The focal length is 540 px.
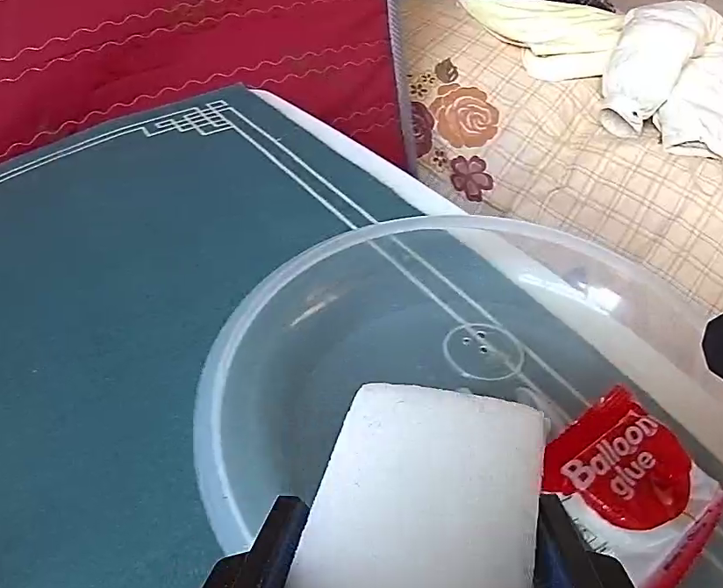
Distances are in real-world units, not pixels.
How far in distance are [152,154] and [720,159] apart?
2.810 ft

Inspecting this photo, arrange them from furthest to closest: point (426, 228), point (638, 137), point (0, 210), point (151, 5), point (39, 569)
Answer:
point (638, 137), point (151, 5), point (0, 210), point (426, 228), point (39, 569)

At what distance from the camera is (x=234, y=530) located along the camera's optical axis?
14.2 cm

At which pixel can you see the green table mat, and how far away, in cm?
(23, 322), 25.6 cm

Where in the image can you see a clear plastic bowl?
(261, 303)

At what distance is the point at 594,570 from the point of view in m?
0.08

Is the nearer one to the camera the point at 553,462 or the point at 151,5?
the point at 553,462

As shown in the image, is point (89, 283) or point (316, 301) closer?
point (316, 301)

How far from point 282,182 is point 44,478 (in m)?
0.24

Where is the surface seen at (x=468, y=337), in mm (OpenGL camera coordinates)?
(50, -20, -250)

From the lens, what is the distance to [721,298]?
72.8 centimetres

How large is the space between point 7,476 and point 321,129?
352 millimetres

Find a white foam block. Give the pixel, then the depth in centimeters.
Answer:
[418, 524], 9.3 centimeters

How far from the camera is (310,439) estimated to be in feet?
0.68

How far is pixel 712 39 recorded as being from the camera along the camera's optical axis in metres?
0.88

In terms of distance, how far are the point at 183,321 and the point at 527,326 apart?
0.17 metres

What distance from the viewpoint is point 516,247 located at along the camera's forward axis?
26.7cm

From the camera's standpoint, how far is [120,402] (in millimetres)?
218

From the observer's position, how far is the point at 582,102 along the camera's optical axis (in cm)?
89.7

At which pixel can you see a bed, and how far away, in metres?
(681,208), 0.770 metres

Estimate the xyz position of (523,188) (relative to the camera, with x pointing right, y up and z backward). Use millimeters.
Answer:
(271, 186, -889)
